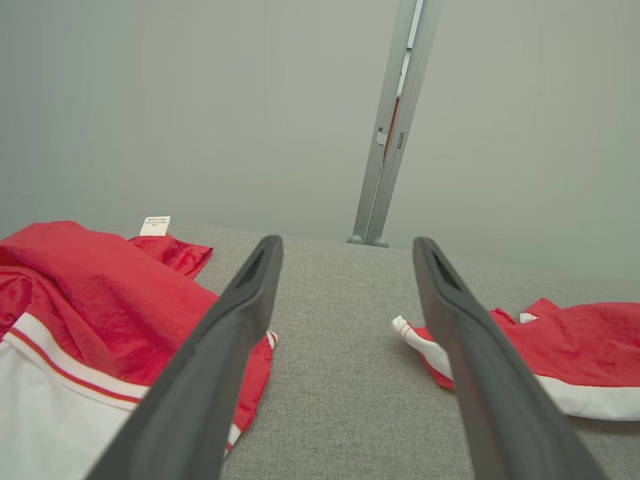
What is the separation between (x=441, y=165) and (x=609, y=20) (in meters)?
0.44

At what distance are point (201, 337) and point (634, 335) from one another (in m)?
0.39

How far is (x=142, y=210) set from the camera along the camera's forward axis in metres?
0.78

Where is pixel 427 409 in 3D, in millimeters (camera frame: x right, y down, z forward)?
(82, 129, 246)

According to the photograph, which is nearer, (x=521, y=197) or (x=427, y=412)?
(x=427, y=412)

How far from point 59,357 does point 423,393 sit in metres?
0.26

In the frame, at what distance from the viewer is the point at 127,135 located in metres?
0.70

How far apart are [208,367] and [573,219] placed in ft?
3.25

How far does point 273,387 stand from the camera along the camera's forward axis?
24.8 cm

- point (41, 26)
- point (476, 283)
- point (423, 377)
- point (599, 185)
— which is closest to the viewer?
point (423, 377)

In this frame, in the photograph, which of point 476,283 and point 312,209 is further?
point 312,209

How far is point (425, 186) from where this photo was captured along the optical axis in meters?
0.75

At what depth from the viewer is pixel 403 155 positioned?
722 mm

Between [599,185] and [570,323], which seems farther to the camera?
[599,185]

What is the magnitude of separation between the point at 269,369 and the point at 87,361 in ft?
0.39

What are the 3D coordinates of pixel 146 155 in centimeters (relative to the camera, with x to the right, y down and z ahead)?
(-37.9, -18.6, 71.9)

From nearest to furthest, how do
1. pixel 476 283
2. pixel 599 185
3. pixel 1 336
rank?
pixel 1 336
pixel 476 283
pixel 599 185

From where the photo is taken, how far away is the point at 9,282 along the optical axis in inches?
8.73

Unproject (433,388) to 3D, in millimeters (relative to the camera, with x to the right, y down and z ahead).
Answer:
(92, 121, 262)

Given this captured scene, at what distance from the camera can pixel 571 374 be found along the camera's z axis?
10.52 inches

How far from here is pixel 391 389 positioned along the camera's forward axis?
25.8cm

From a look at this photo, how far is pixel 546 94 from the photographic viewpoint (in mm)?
659

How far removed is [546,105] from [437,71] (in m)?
0.26
